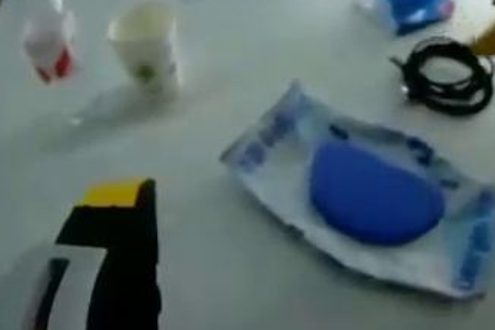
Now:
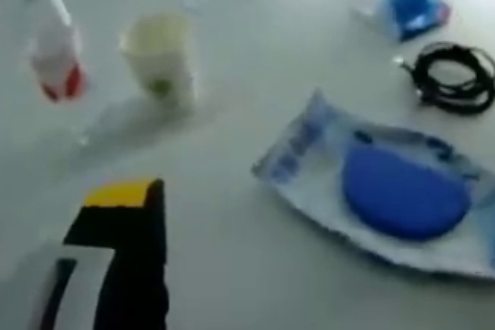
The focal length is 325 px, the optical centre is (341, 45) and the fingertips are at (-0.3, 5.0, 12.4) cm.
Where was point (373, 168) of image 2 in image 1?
[344, 166]
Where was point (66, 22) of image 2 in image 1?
[57, 9]
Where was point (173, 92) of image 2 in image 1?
[156, 78]
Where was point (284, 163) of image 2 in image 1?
[251, 153]
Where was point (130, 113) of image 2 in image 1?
[119, 99]
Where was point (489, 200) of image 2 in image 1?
[465, 211]
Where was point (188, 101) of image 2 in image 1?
[172, 87]
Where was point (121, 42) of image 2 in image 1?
[110, 29]
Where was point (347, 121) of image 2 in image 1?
[323, 114]
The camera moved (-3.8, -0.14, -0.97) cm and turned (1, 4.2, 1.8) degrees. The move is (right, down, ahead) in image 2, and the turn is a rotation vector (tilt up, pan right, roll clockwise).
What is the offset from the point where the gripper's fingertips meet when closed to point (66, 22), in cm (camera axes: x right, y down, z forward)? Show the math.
Match in image 1: (57, 9)
Lens distortion: too large to triangulate
Estimated depth ≈ 18.5 cm
Right of the camera ≈ -21.6 cm
Down from the camera ≈ -1.9 cm
Offset = (right, down, depth) - fingertips = (-21.6, -1.9, 18.5) - (-0.3, 5.0, 12.4) = (-21.3, -6.9, 6.1) cm
Is that point where the fingertips would close? no
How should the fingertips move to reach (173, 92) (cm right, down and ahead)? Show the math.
Match in image 1: (156, 78)
Lens distortion: too large to triangulate
Estimated depth ≈ 26.2 cm
Right of the camera ≈ -15.2 cm
Down from the camera ≈ 4.2 cm
Offset = (right, down, depth) - fingertips = (-15.2, 4.2, 26.2) - (-0.3, 5.0, 12.4) = (-14.9, -0.8, 13.8) cm
Is that point where the fingertips would close? no
